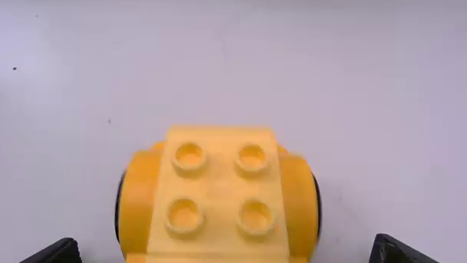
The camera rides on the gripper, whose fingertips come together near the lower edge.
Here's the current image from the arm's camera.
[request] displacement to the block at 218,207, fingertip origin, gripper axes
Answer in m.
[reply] Left 0.00 metres, then up 0.03 metres, then back 0.01 metres.
